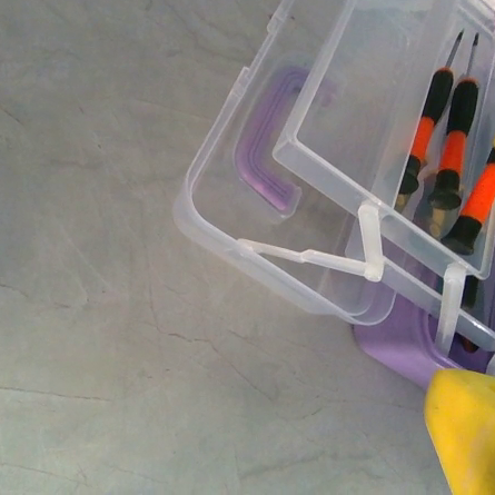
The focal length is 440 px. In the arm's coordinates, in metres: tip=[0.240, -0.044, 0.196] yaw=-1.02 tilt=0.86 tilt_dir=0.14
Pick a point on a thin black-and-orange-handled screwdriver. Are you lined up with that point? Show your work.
Thin black-and-orange-handled screwdriver: at (443, 80)
Where the gripper would land if it went straight down: (71, 380)
Error right in the image ≈ 0.178 m
Error up in the image ≈ 0.165 m
Image right, in the arm's axes = (cos(yaw), sin(yaw)) = (cos(-1.02), sin(-1.02)) = (0.523, -0.852)
Image up, in the arm's axes = (-sin(yaw), cos(yaw)) = (0.852, 0.523)
Move = error right · image right + error up · image up = 0.178 · (0.523, -0.852) + 0.165 · (0.852, 0.523) = (0.234, -0.065) m
Target = tip + move = (0.240, -0.044) + (0.234, -0.065) = (0.474, -0.109) m
Length of the move = √(0.234² + (-0.065)²) = 0.243 m
Lined up (within 0.02 m)? 0.243 ≥ 0.02, so no
